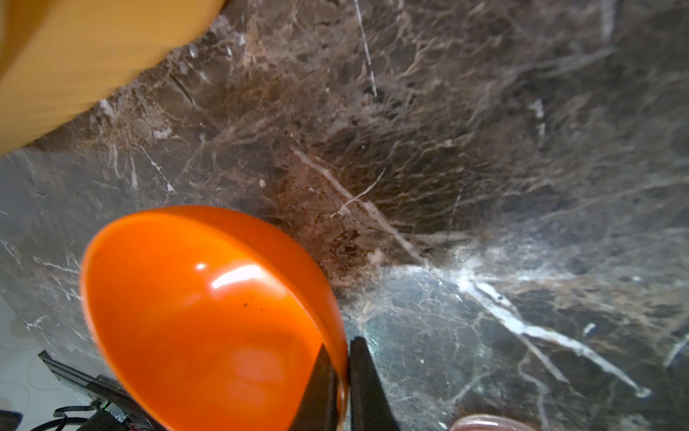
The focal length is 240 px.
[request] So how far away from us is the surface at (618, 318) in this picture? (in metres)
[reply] 0.089 m
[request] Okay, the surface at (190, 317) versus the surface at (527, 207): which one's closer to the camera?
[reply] The surface at (527, 207)
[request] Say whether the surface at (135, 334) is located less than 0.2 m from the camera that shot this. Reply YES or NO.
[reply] YES
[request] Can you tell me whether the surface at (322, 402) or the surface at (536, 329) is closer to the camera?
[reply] The surface at (322, 402)
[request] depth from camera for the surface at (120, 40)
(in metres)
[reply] 0.074 m
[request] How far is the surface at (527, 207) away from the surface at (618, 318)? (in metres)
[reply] 0.053 m
